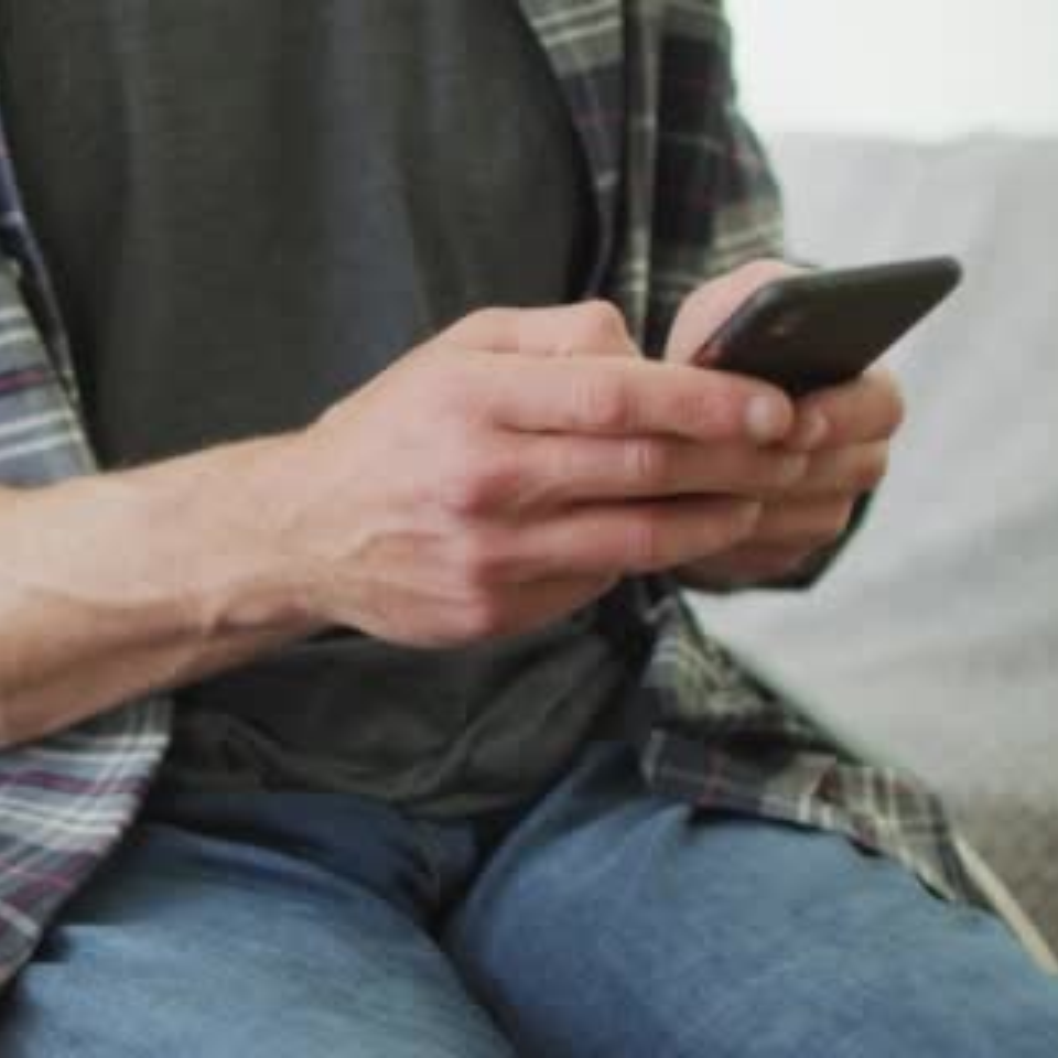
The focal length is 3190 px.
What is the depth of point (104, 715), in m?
1.286
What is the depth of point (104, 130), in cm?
130.3
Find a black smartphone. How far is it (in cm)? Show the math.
Pixel: (828, 322)
Opposite edges: (699, 365), (960, 276)
Apparent span = √((960 - 699)² + (365 - 276)²) = 276 px
True span ≈ 9.8 cm
Depth = focal length × true span / apparent span = 3190 × 9.8 / 276 = 113.3 cm
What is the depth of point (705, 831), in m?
1.337
